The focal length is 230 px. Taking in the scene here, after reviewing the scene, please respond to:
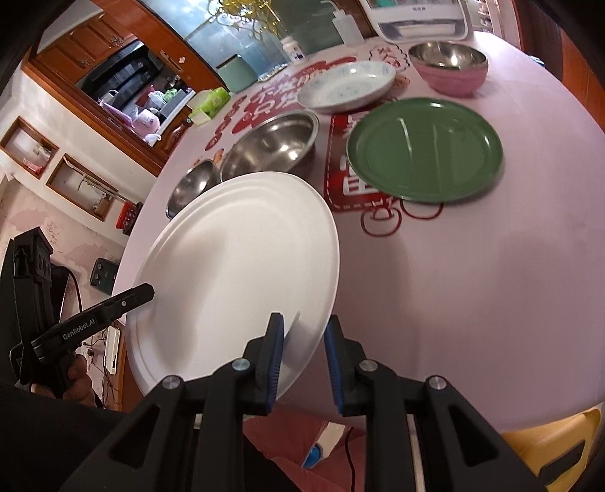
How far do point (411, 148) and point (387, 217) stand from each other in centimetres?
9.2

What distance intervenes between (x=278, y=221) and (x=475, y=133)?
0.237 metres

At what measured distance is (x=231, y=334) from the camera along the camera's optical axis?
15.6cm

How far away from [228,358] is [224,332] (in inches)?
0.85

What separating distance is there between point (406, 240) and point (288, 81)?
555 millimetres

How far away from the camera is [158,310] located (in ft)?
0.647

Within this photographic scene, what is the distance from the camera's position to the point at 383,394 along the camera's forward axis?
61mm

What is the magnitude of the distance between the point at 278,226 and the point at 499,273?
0.598ft

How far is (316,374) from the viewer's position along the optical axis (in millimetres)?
178

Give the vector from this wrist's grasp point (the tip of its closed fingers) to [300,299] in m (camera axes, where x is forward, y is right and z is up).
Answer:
(0.003, -0.003, 0.014)

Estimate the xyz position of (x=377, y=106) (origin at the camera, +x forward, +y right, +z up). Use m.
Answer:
(0.276, 0.110, 0.230)

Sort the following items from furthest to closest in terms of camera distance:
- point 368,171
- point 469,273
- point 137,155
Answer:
1. point 137,155
2. point 368,171
3. point 469,273

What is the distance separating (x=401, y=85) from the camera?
273 millimetres

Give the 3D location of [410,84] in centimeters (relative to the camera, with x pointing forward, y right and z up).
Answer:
(26.5, 17.5, 28.7)

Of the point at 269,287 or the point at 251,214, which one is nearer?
the point at 269,287

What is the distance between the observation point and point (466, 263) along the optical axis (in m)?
0.153

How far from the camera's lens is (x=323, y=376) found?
0.577ft

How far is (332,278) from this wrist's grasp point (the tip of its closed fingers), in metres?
0.031

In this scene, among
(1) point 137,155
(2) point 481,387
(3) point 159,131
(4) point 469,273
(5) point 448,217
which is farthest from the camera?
(3) point 159,131

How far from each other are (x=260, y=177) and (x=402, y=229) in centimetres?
13.4

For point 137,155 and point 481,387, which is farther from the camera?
point 137,155

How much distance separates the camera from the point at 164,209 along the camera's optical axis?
0.474m

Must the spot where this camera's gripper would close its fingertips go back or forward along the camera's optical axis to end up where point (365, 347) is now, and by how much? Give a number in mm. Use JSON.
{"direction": "forward", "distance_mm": 40}

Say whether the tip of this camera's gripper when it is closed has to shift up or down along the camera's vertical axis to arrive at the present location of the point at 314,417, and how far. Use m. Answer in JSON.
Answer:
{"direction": "down", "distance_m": 0.098}

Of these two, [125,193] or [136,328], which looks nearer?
[136,328]

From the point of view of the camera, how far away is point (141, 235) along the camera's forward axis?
1.656ft

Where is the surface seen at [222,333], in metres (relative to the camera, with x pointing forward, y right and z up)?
(0.160, -0.061, -0.055)
